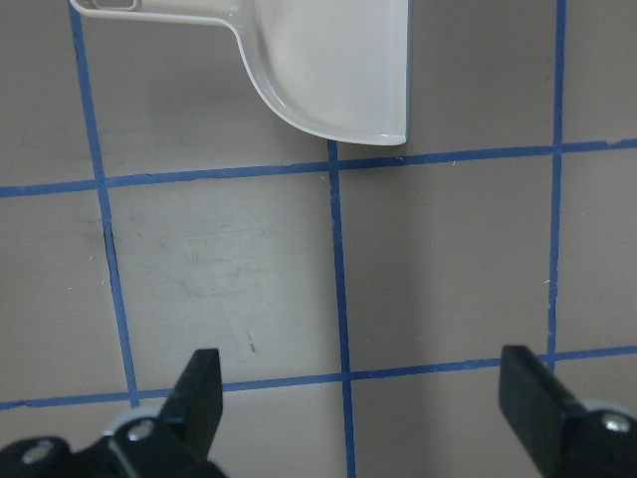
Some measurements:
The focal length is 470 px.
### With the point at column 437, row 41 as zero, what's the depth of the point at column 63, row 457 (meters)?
-0.374 meters.

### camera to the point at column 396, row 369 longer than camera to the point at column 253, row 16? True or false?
True.

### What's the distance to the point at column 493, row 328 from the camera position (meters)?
0.524 meters.

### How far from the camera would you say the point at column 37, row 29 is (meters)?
0.443 meters.

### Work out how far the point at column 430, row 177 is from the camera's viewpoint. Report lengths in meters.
0.490 meters.

